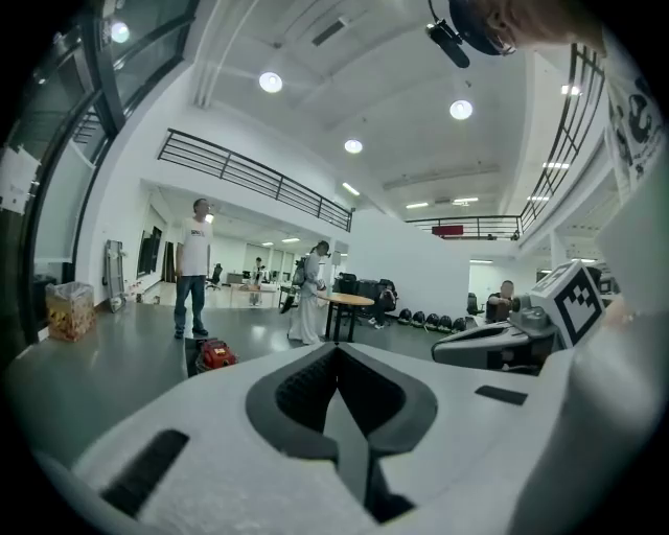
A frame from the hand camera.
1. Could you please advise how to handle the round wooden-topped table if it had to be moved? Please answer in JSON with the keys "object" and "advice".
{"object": "round wooden-topped table", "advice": "Clear the top first, then lift it with a steady grip on opposite sides and keep it level rather than dragging it."}
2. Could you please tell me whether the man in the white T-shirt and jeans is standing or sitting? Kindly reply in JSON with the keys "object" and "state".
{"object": "man in the white T-shirt and jeans", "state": "standing"}
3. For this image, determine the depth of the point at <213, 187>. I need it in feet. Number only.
9.1
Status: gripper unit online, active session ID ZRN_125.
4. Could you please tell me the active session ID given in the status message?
The active session ID is ZRN_125.
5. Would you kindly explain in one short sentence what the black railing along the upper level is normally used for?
It keeps people from falling off the upper level.
